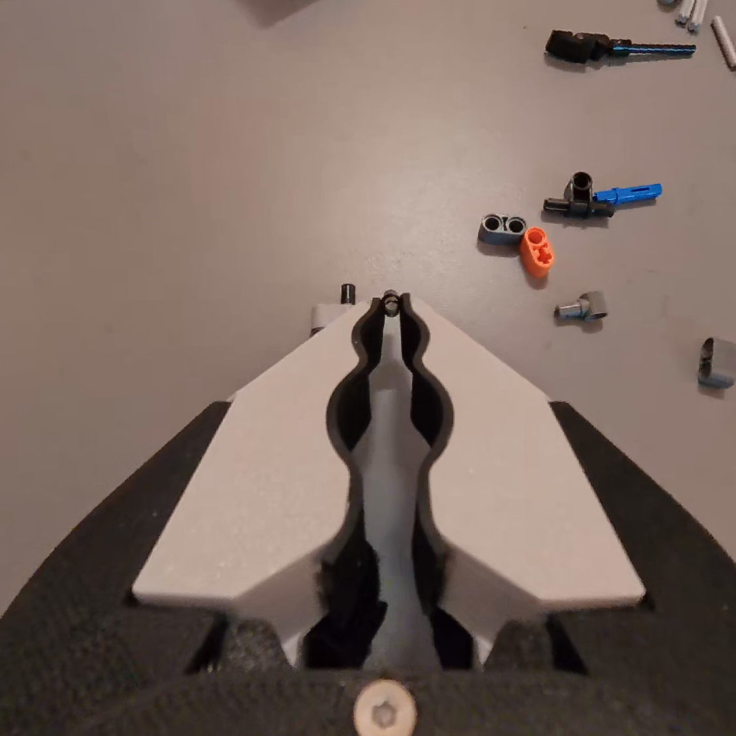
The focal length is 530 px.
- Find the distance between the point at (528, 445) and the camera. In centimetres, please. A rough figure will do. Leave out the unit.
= 8
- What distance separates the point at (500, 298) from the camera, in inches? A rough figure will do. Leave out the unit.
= 7
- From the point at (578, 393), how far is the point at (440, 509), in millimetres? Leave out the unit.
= 108
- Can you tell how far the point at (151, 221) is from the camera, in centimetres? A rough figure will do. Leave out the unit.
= 19
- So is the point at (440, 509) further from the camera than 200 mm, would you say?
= No.
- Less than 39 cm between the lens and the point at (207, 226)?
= Yes.
